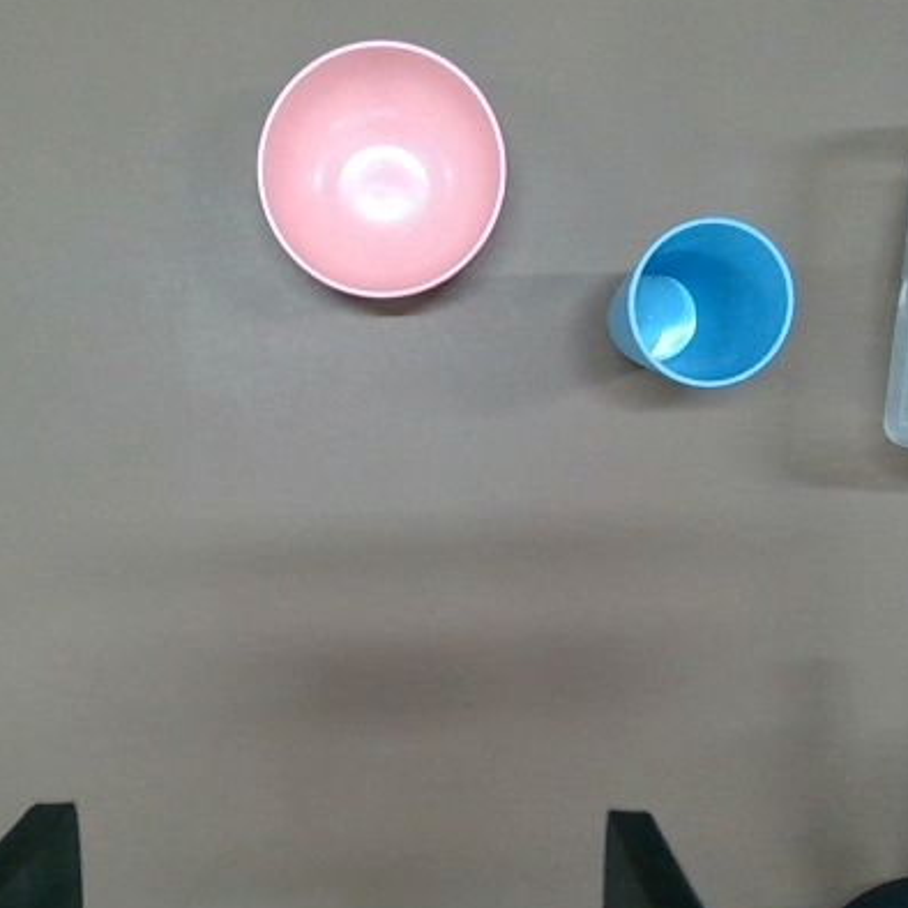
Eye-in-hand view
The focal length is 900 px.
Input: what's the side-to-side gap from the fingers to the cup
Output: Right 0.191 m
Input: I'd like the distance from the camera to the cup.
Output: 0.526 m
Input: In camera terms, does the TCP go up or down to point at the cup?
Output: Up
Input: Under 0.9 m from my fingertips to the pink bowl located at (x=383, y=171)? (Y/N)
Output: Y
